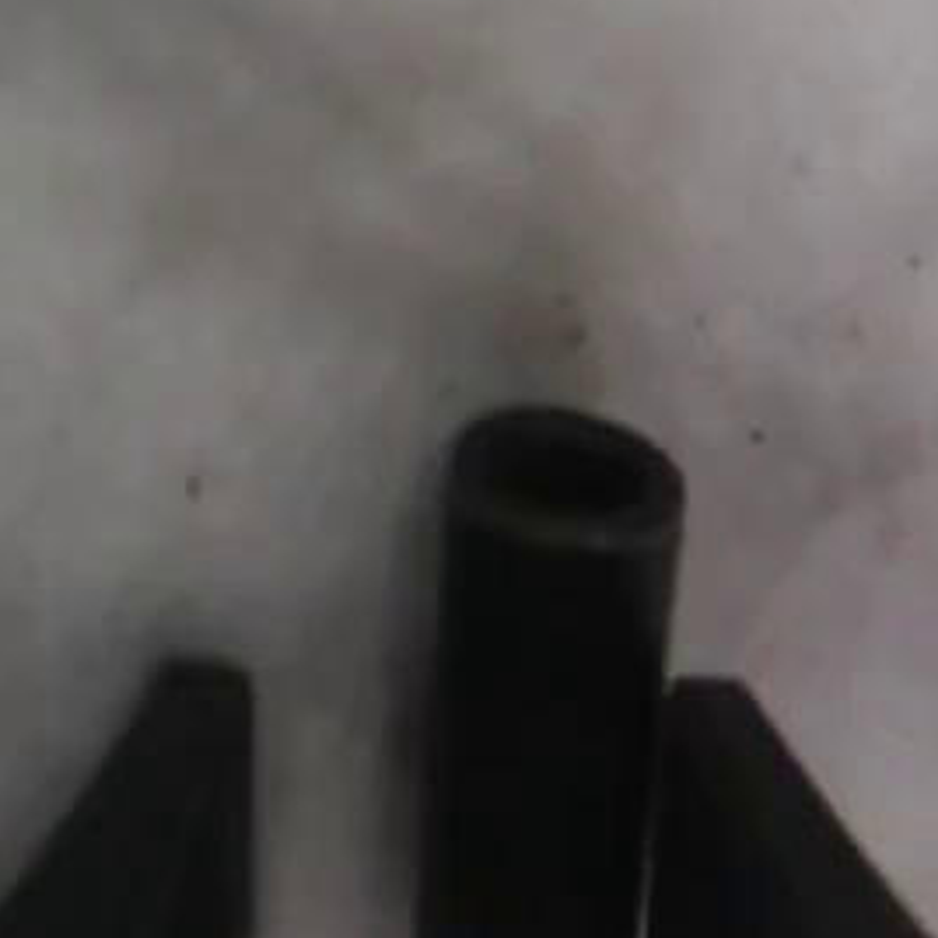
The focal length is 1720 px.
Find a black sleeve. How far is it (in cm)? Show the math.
Pixel: (544, 733)
Opposite edges: (426, 727), (660, 750)
Span in pixels = √((660 - 426)² + (750 - 727)²) = 235 px
Real span ≈ 1.6 cm
Depth = focal length × real span / span in pixels = 1720 × 1.6 / 235 = 11.7 cm
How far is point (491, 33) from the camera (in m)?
0.117
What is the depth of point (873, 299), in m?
0.137
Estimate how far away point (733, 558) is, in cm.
13.7
